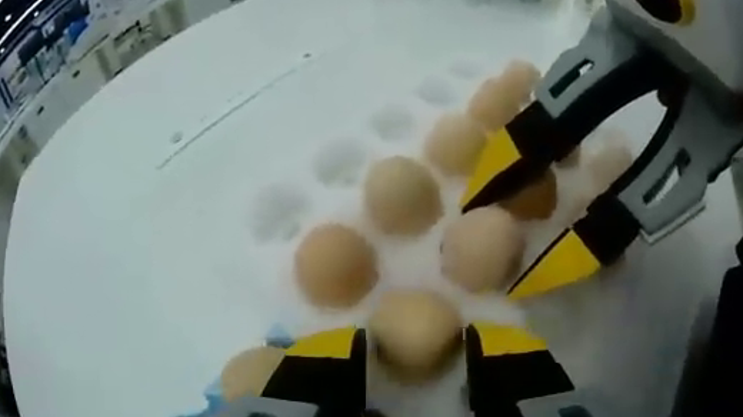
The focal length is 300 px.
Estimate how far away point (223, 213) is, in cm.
20.7
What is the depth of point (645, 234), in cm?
8.9
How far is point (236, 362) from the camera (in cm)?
9.6
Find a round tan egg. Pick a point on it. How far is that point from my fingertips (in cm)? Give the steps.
Where the fingertips would meet: pixel (403, 302), depth ~ 12.4 cm
Round tan egg: pixel (335, 259), depth ~ 13.3 cm
Ahead = object depth - fingertip depth = 13.3 - 12.4 = 0.9 cm
Right of the fingertips ~ -3.2 cm
Down from the fingertips ~ -1.7 cm
Total distance = sqrt(ahead**2 + right**2 + down**2) = sqrt(0.9**2 + (-3.2)**2 + (-1.7)**2) = 3.7 cm
